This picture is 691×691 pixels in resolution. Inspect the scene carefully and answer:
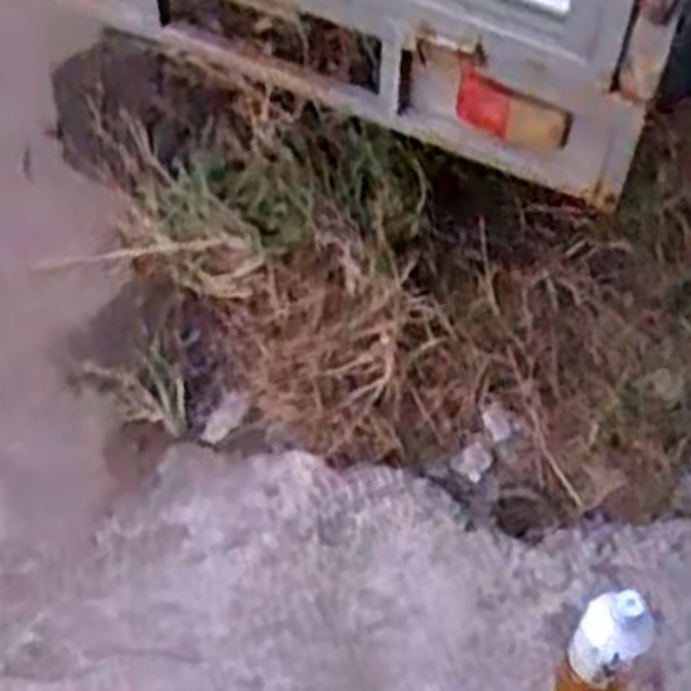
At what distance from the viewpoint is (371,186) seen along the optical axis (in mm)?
1646

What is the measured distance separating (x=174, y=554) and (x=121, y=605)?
0.274ft

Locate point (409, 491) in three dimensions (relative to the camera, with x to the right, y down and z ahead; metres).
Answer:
(0.080, 0.182, 1.534)

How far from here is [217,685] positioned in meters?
1.377

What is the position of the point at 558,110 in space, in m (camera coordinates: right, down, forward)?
(0.266, -0.293, 1.542)

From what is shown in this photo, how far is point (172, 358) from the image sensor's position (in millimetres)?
1659

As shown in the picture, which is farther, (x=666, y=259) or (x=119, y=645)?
(x=666, y=259)

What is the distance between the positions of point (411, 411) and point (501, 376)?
131 millimetres

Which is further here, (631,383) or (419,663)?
(631,383)

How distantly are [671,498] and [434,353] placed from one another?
1.190 ft

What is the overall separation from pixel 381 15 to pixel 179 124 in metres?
0.496

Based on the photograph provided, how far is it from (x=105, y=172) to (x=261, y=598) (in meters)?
0.773

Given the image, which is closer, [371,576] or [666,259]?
[371,576]

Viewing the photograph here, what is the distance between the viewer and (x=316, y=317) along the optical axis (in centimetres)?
169.3

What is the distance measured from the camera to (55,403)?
161.2cm

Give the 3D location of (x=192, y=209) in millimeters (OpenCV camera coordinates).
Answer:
(-225, -201, 1870)

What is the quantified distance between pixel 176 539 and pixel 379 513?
9.67 inches

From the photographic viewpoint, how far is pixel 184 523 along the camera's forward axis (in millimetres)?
1502

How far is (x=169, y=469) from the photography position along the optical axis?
1.556 m

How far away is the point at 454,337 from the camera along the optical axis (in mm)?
1652

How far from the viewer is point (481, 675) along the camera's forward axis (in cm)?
141.5
